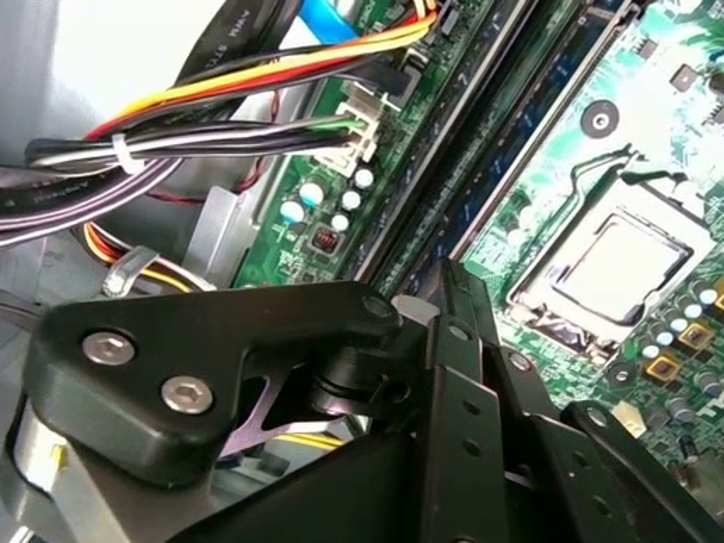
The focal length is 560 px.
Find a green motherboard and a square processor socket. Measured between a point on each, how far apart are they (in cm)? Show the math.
Green motherboard: pixel (679, 119), depth ≈ 17.4 cm
Square processor socket: pixel (632, 244), depth ≈ 19.4 cm
Gap across the image ≈ 3.7 cm
Depth gap = 19.4 - 17.4 = 2.0 cm
Total distance = √(gap across the image² + depth gap²) = √(3.7² + 2.0²) = 4.2 cm
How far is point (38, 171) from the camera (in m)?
0.129
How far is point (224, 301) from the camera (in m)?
0.094
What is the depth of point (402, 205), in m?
0.172
